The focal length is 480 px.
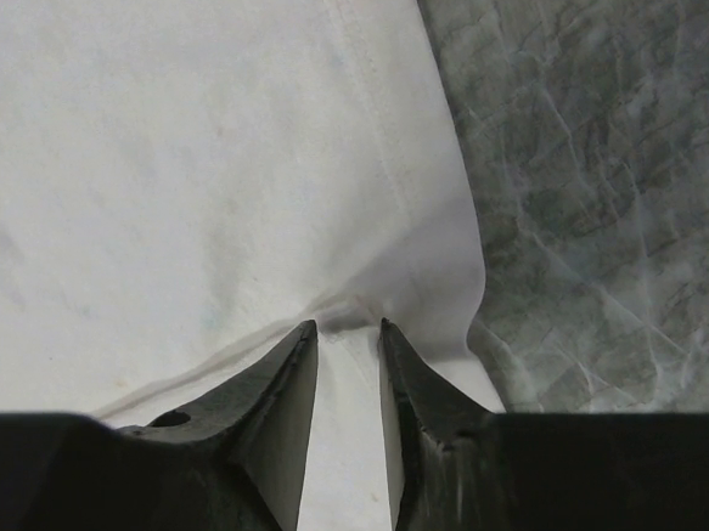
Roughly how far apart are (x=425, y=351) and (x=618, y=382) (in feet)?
0.202

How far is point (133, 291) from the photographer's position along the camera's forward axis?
0.603ft

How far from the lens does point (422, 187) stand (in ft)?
0.442

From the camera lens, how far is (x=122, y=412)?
0.223 m

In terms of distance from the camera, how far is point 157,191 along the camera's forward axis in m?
0.159

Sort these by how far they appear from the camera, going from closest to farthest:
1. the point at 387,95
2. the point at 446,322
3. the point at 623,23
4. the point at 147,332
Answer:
the point at 623,23, the point at 387,95, the point at 446,322, the point at 147,332

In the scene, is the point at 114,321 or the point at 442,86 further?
the point at 114,321

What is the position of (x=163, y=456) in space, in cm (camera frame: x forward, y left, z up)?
(4.4, 1.8, -1.8)

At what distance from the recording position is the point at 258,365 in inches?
4.15

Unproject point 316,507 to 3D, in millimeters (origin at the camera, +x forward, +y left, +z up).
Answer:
(215, 17, -110)

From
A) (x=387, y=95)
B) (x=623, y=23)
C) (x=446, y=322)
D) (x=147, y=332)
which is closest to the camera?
(x=623, y=23)

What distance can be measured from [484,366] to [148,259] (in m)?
0.124

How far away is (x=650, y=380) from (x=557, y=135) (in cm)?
8.4

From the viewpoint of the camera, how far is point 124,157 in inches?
6.15

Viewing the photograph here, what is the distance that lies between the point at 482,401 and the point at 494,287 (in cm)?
4.6

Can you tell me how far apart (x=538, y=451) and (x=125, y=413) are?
0.232m

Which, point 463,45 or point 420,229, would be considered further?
point 420,229

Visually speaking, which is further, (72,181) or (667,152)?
(72,181)

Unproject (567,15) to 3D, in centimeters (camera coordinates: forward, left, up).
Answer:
(10.7, -4.8, 5.7)

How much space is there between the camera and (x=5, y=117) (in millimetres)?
161

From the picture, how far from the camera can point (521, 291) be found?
0.142 meters

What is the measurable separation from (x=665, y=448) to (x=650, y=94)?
0.106 m

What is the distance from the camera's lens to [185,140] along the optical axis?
0.147m
